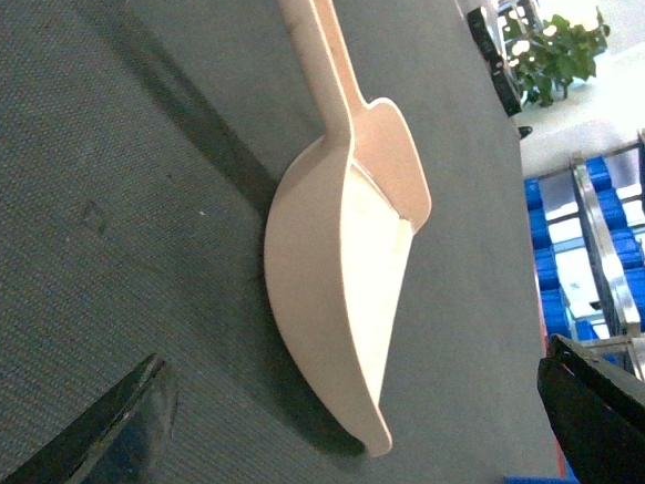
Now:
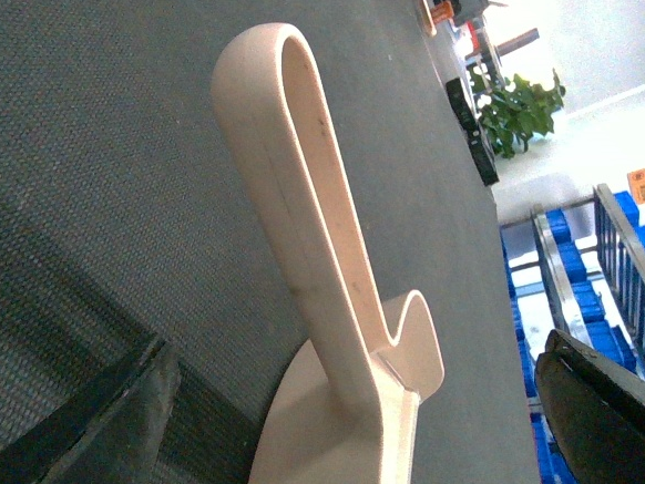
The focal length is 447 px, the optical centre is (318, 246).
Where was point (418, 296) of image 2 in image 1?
[397, 113]
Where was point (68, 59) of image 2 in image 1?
out of view
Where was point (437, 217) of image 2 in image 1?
[445, 120]
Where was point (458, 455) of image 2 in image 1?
[453, 295]
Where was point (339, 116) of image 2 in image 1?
[346, 10]
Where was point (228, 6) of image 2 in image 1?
out of view
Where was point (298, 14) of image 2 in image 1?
out of view
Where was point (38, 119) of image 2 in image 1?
out of view
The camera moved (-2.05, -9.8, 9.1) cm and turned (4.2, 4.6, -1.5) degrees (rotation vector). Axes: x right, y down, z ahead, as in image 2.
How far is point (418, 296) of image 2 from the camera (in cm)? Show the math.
Match in image 1: (397, 113)
Lens distortion: small
With the camera's turn undone = (397, 113) rotated by (-4.2, -4.6, 1.5) degrees = (362, 151)
Disparity in y = 151 - 296 = -145 px
Pixels from centre = 151 - 246 = -95 px
Depth = (focal length * move down - pixels from centre * move ahead) / disparity = (447 * (-9.8) - (-95) * 9.1) / (-145) = (-4380.6 - (-864.5)) / (-145) = -3516.1 / (-145) = 24.2 cm
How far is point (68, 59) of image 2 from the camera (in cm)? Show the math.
Match in image 1: out of view, so can't triangulate
Estimated depth ≈ 15.4 cm
